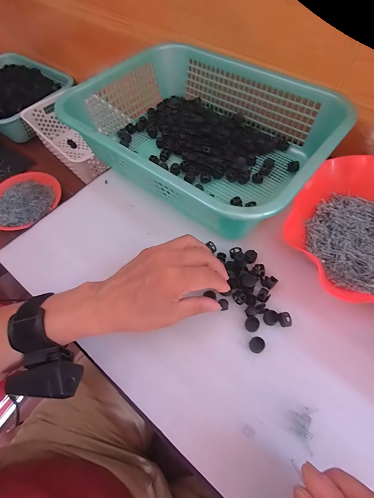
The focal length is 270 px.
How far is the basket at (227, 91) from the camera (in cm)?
43.0
